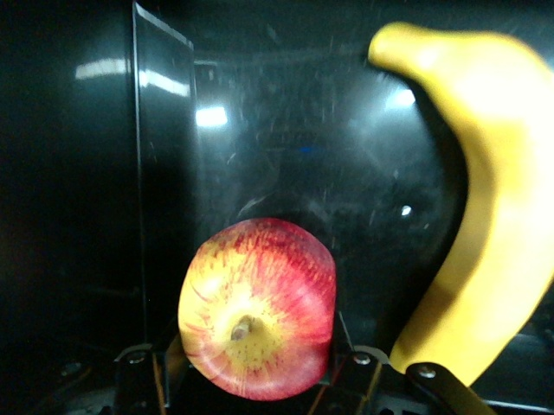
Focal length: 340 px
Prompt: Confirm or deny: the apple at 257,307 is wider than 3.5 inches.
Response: no

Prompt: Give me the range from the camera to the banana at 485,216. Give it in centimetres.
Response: 15

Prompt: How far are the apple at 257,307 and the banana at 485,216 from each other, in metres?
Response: 0.11

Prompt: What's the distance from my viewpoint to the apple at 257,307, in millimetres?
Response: 122

